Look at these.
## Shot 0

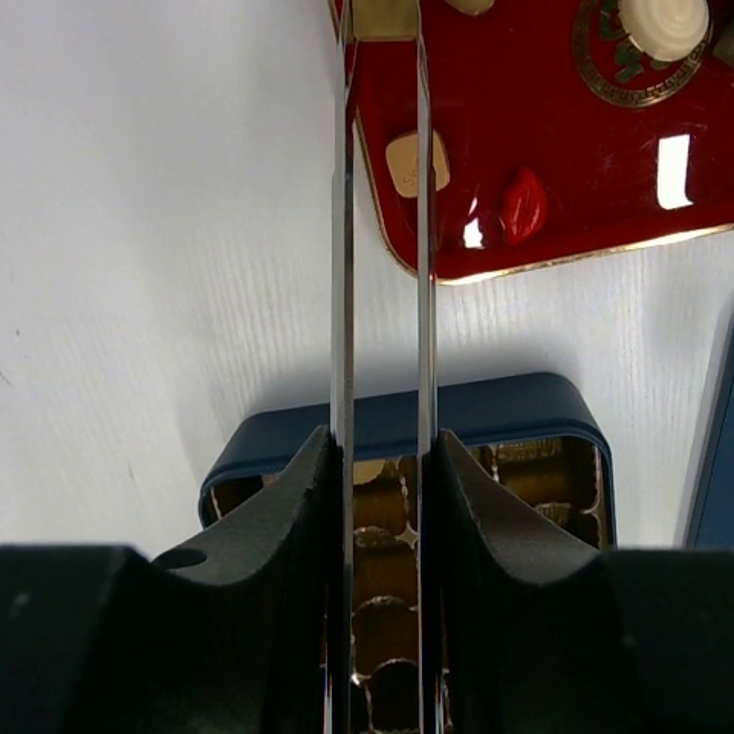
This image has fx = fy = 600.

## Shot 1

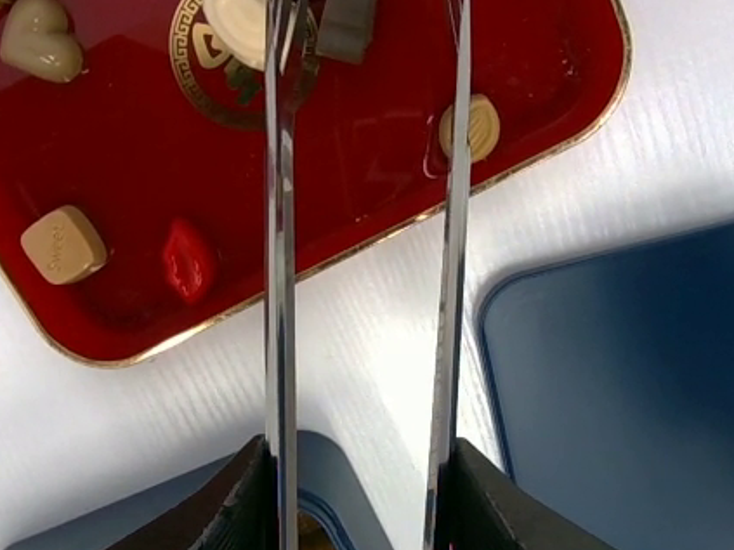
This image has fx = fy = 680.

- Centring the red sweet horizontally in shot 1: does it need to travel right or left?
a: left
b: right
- b: right
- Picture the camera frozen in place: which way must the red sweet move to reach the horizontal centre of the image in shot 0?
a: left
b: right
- a: left
